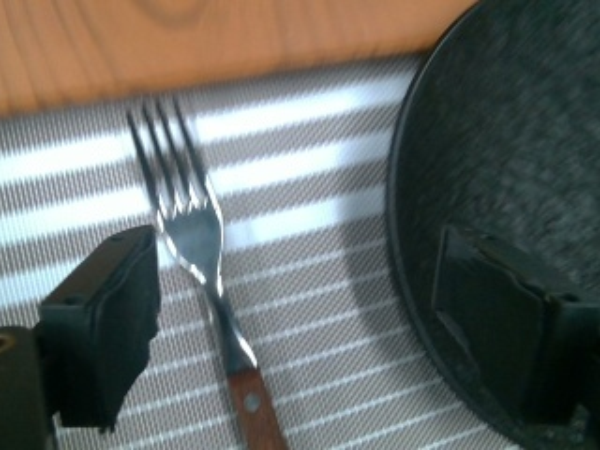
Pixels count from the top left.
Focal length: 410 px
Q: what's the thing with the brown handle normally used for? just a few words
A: picking up and eating food
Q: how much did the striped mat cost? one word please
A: unknown
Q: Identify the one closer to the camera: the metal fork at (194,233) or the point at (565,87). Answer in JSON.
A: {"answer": "metal fork at (194,233)"}
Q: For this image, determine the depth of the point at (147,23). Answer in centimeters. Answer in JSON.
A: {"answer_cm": 15.6}
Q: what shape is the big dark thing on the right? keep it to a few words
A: round, with a curved edge
